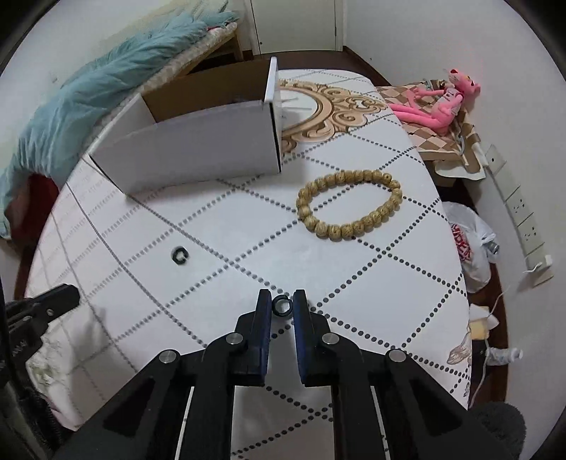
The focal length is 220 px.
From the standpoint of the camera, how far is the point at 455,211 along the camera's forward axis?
0.499 metres

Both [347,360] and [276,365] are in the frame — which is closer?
[347,360]

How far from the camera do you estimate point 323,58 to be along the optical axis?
1425 millimetres

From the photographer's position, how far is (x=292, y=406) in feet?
0.335

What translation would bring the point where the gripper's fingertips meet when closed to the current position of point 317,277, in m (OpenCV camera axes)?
(0.022, -0.013, 0.009)

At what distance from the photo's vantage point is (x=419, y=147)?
0.499 m

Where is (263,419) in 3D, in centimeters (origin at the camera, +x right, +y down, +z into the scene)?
(-1.1, 10.8, 9.9)

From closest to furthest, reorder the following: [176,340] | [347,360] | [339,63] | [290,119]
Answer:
[347,360] → [176,340] → [290,119] → [339,63]

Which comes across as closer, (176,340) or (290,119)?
(176,340)

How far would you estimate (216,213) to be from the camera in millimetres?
169

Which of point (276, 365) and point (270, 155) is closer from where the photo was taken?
point (276, 365)

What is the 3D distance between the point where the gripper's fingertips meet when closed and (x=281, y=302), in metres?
0.003

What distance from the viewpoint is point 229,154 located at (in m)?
0.161

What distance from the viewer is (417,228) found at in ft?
0.478

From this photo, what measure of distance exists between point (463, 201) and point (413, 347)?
0.780 meters

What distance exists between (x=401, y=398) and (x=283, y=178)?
0.170 metres

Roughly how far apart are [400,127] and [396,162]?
0.070m

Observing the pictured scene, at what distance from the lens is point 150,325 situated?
0.431ft

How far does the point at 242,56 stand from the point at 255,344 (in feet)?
8.186

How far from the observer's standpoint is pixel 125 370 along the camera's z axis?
0.375 feet

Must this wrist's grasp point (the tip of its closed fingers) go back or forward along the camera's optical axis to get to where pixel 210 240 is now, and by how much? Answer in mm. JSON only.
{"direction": "forward", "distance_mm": 29}

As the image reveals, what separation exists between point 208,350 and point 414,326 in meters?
0.122

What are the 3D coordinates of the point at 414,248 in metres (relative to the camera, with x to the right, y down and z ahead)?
(0.097, 0.006, 0.139)

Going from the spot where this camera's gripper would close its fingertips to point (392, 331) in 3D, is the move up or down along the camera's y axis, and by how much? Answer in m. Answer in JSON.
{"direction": "down", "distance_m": 0.020}

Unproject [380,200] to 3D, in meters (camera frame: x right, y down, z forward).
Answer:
(0.079, -0.032, 0.160)

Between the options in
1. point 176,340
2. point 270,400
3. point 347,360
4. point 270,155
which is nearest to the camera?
point 347,360

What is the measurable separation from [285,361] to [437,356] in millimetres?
102
